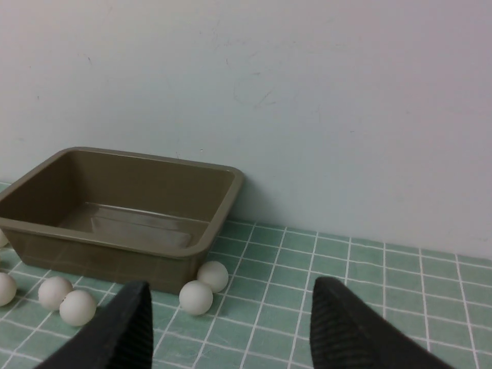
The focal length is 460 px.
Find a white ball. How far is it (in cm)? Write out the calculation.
Location: (195, 296)
Edges: (181, 290), (211, 305)
Apparent size = sqrt((211 - 181)^2 + (305 - 290)^2) = 34 px
True size: about 4.1 cm
Depth = focal length * true size / apparent size = 460 * 4.1 / 34 = 55.5 cm
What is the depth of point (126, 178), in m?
0.747
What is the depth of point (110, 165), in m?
0.746
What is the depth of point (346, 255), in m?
0.686
